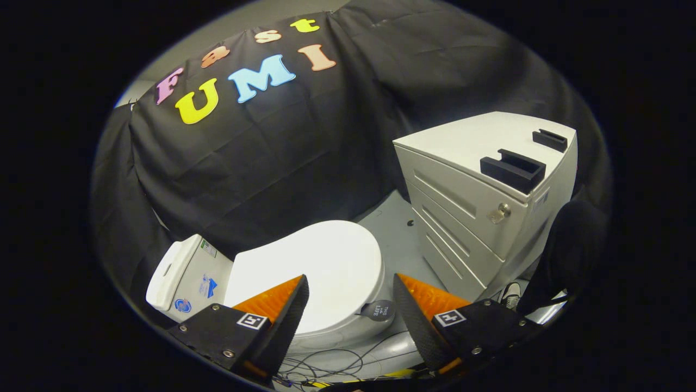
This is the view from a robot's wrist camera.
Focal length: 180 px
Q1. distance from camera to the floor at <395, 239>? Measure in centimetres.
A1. 103.5

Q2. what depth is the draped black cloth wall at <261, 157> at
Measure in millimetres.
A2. 905

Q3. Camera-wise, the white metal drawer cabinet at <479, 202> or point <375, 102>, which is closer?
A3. white metal drawer cabinet at <479, 202>

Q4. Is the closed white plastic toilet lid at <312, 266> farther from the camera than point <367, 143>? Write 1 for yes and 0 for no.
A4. 0

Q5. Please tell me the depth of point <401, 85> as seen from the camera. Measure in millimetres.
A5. 706

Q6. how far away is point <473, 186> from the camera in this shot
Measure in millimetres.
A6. 209

